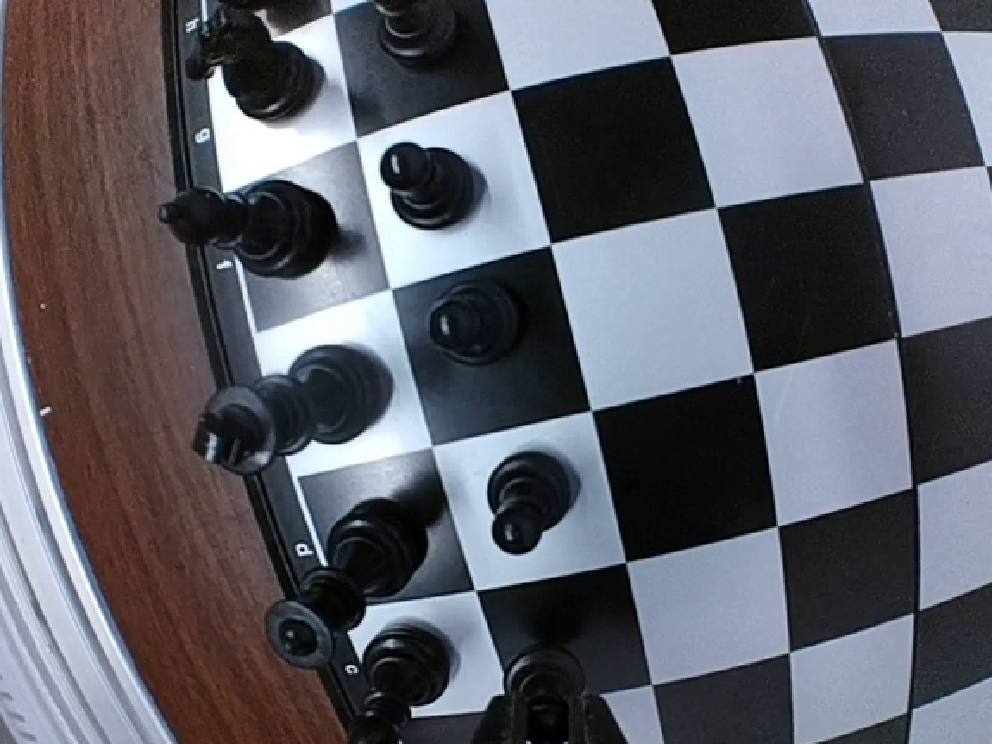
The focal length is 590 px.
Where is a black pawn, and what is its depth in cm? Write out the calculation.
Position in the image: (532, 484)
Opposite edges: (494, 471), (552, 525)
Size in the image = √((552 - 494)² + (525 - 471)²) = 79 px
True size ≈ 1.4 cm
Depth = focal length × true size / size in the image = 590 × 1.4 / 79 = 10.5 cm
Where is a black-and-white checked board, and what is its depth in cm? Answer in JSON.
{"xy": [780, 225], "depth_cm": 9.9}
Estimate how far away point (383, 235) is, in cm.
10.6
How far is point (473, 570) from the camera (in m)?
0.12
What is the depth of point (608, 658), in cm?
11.7
